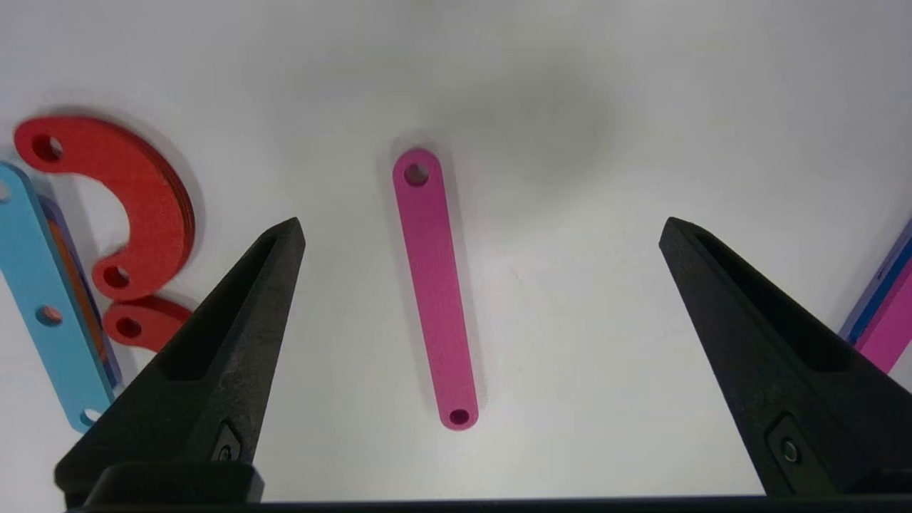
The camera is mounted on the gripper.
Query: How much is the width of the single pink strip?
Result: 1.8 cm
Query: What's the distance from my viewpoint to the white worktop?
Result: 20.2 cm
